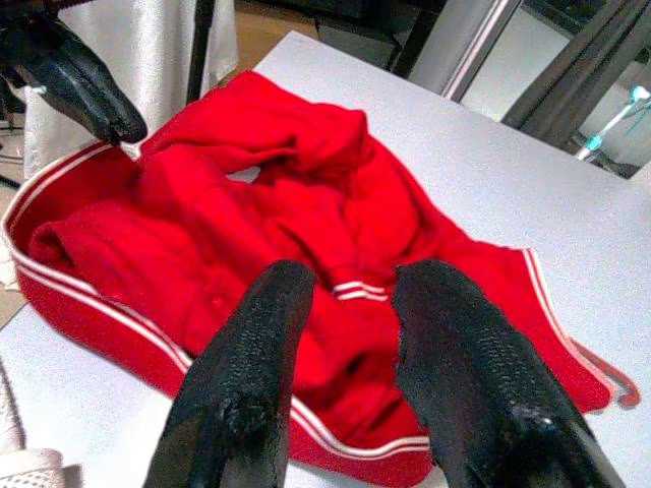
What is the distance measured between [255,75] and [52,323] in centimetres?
36.5

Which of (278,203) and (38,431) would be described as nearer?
(38,431)

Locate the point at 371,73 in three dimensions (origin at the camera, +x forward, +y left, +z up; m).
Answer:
(0.661, -0.075, 0.268)

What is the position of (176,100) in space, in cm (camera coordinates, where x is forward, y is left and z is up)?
(80.4, 29.7, 27.4)

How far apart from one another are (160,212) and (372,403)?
154 mm

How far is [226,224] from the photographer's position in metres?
0.22

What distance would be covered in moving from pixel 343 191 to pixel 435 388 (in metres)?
0.26

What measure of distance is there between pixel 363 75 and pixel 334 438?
0.57 m

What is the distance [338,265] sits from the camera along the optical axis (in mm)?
241

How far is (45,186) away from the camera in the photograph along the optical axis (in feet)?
0.74

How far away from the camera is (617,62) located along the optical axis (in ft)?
4.06

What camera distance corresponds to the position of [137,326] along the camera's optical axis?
0.19 metres

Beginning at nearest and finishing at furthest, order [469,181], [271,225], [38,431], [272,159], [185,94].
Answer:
[38,431] → [271,225] → [272,159] → [469,181] → [185,94]

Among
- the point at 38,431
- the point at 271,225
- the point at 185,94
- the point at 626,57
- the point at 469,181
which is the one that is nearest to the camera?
the point at 38,431

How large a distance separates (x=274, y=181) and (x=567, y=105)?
1.35 metres

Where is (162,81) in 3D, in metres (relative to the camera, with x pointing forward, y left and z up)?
(0.756, 0.306, 0.292)

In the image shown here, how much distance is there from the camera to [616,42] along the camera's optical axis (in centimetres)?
122.7

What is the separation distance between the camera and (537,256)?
43.6 cm

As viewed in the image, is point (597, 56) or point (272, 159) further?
point (597, 56)

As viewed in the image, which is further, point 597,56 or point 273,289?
point 597,56

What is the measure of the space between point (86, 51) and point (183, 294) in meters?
0.14

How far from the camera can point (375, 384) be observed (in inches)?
7.77

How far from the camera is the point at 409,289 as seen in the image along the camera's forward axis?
0.10 m
